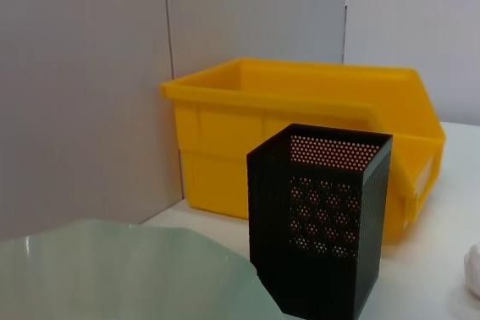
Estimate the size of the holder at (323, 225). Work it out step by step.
Physical span ≈ 12.8 cm
Edge pixels: (301, 318), (322, 127)
Span in pixels = √((322 − 301)² + (318 − 127)²) = 192 px
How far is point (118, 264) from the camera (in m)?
0.332
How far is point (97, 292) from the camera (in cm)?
33.1
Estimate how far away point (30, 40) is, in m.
0.332
